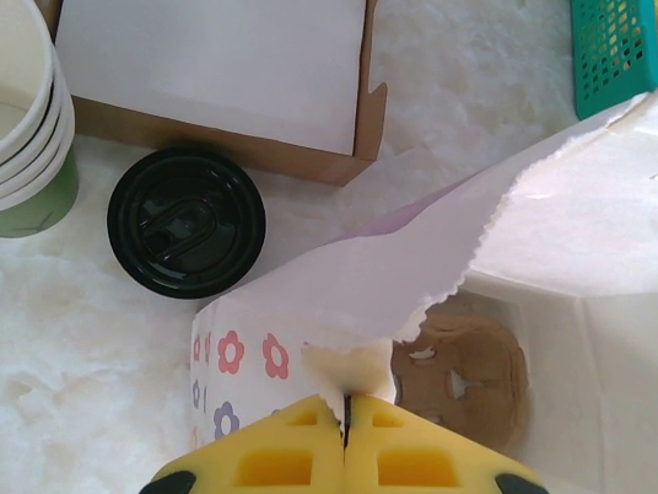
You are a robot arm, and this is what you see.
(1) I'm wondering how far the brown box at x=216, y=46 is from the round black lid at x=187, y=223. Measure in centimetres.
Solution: Estimated: 12.8 centimetres.
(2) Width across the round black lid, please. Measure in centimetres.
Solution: That'd be about 8.9 centimetres.
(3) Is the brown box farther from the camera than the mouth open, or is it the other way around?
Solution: Probably the brown box.
